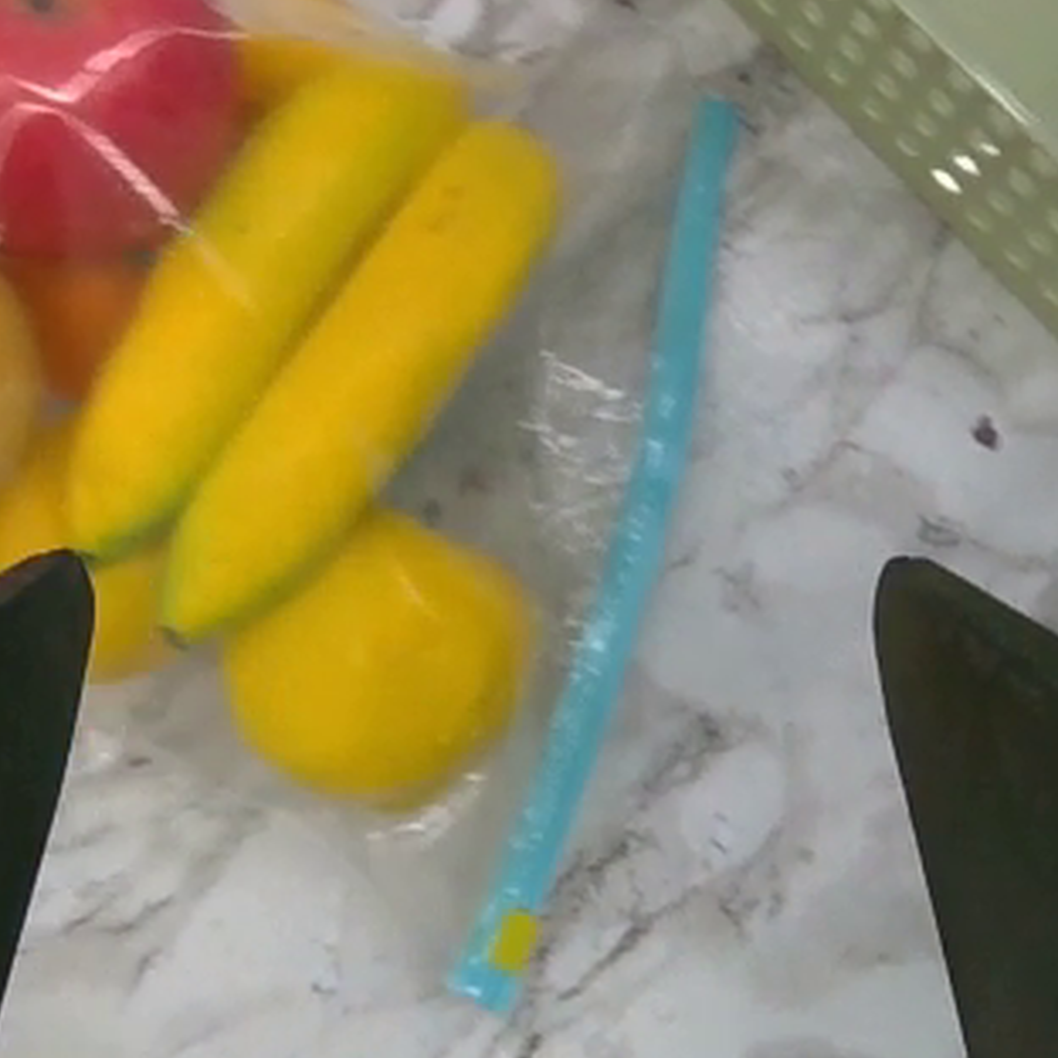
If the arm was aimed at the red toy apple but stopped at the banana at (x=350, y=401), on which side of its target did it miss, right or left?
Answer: right
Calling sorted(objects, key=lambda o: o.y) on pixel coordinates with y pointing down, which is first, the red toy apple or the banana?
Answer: the red toy apple
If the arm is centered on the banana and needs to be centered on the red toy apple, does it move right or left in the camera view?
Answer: left
